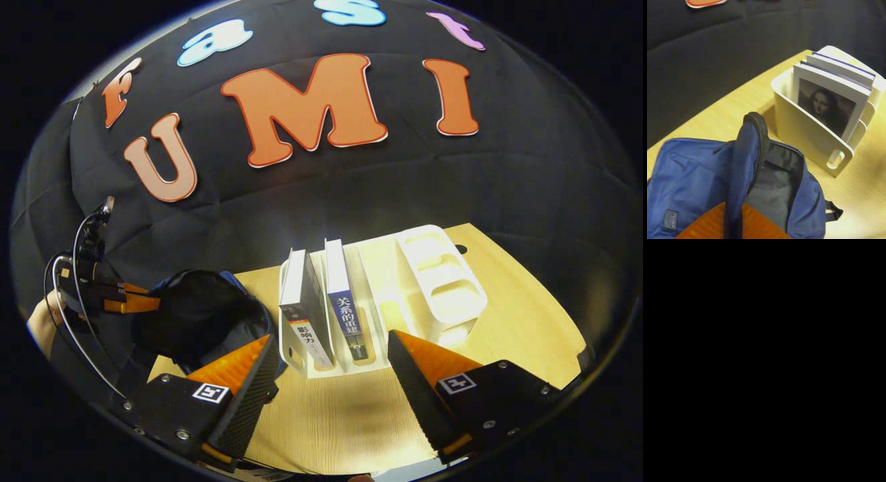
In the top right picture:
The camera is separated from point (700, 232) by 7.7 cm.
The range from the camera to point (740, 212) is 11.0 cm.
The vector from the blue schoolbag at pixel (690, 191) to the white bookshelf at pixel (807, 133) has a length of 29.2 cm.
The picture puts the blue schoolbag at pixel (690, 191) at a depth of 29.1 cm.
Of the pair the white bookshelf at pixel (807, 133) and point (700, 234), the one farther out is the white bookshelf at pixel (807, 133).
